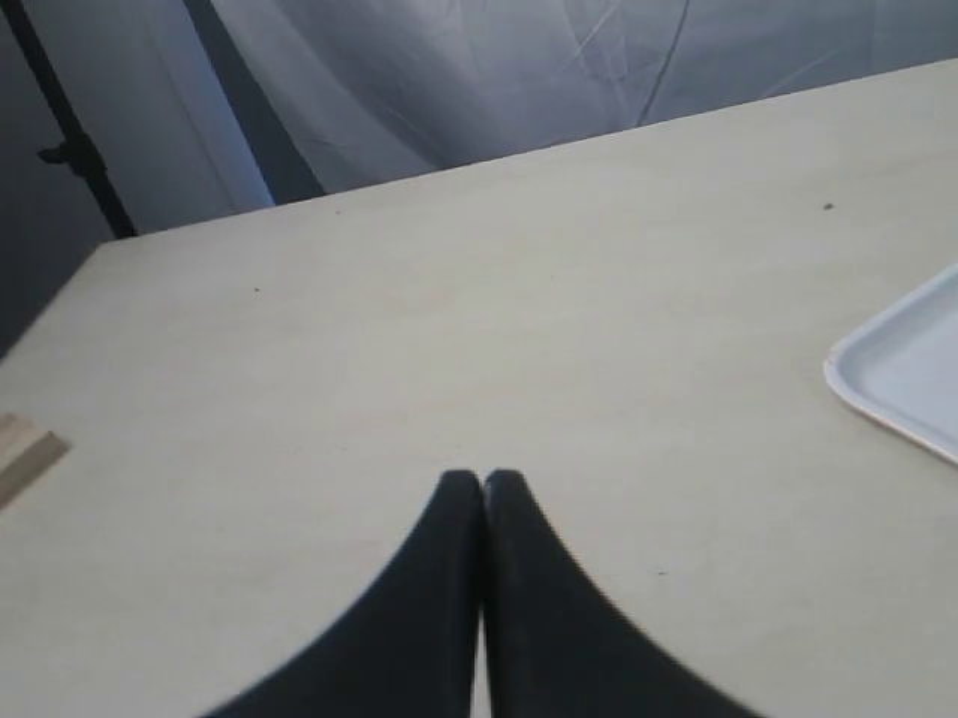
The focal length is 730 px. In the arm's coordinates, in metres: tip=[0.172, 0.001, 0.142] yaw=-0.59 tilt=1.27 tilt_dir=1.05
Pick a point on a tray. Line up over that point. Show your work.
Tray: pixel (906, 376)
Where the gripper would land: below the image
Offset right in the image ≈ 0.161 m
Offset up in the image ≈ 0.176 m
Image right, in the arm's axes = (cos(yaw), sin(yaw)) = (cos(-0.59), sin(-0.59)) = (0.831, -0.556)
Image up, in the arm's axes = (-sin(yaw), cos(yaw)) = (0.556, 0.831)
Move = offset right × image right + offset up × image up = 0.161 × (0.831, -0.556) + 0.176 × (0.556, 0.831) = (0.232, 0.057) m
Target = tip + move = (0.172, 0.001) + (0.232, 0.057) = (0.404, 0.058) m
Length of the move = √(0.232² + 0.057²) = 0.239 m
Lined up before moving (within 0.02 m)? 0.239 ≥ 0.02, so no
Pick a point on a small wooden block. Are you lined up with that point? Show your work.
Small wooden block: pixel (23, 456)
Where the gripper would land: below the image
Offset right in the image ≈ -0.301 m
Offset up in the image ≈ 0.212 m
Image right, in the arm's axes = (cos(yaw), sin(yaw)) = (cos(-0.59), sin(-0.59)) = (0.831, -0.556)
Image up, in the arm's axes = (-sin(yaw), cos(yaw)) = (0.556, 0.831)
Move = offset right × image right + offset up × image up = -0.301 × (0.831, -0.556) + 0.212 × (0.556, 0.831) = (-0.132, 0.344) m
Target = tip + move = (0.172, 0.001) + (-0.132, 0.344) = (0.040, 0.345) m
Length of the move = √((-0.132)² + 0.344²) = 0.368 m
Lined up (within 0.02 m)? 0.368 ≥ 0.02, so no
